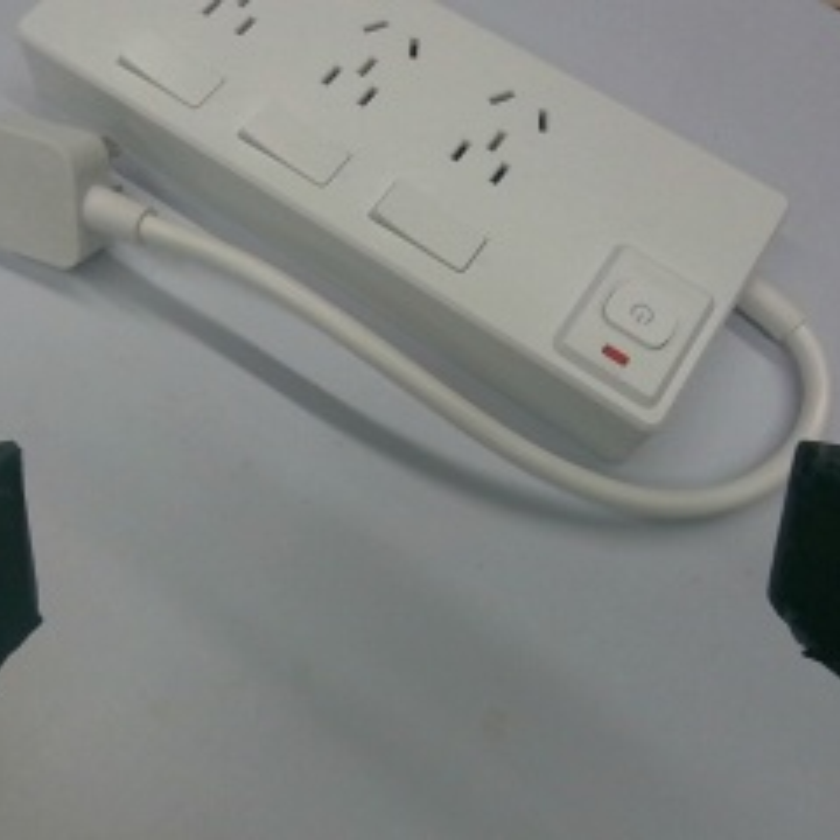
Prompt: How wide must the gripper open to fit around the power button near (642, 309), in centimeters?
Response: 1.8

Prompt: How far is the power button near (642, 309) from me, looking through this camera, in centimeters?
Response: 19.1

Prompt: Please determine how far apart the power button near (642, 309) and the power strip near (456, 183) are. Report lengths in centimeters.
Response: 5.9

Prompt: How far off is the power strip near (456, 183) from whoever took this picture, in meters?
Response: 0.205

